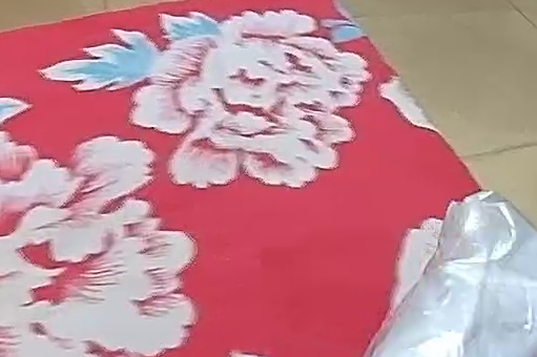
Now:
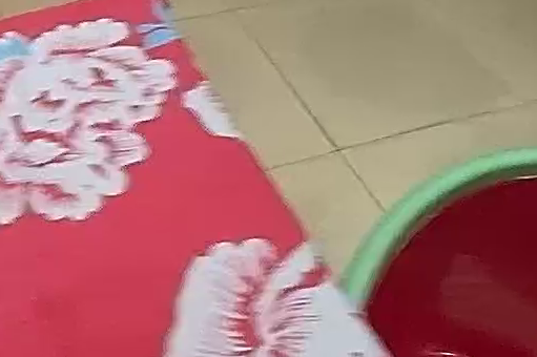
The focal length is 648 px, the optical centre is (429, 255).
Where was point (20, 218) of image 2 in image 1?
[235, 180]
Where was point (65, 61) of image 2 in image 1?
[258, 44]
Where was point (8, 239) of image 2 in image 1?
[225, 198]
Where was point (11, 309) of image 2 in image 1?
[234, 259]
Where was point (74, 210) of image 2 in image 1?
[290, 178]
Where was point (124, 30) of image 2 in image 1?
[310, 23]
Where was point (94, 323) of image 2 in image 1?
[320, 279]
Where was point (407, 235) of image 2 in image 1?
out of view
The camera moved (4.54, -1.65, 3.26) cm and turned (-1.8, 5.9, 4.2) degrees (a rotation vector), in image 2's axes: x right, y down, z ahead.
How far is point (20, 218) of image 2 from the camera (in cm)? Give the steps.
In image 1: (235, 180)
Lens distortion: too large to triangulate
Estimated depth ≈ 19.7 cm
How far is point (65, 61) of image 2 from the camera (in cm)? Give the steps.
In image 1: (258, 44)
Lens distortion: too large to triangulate
Estimated depth ≈ 25.6 cm
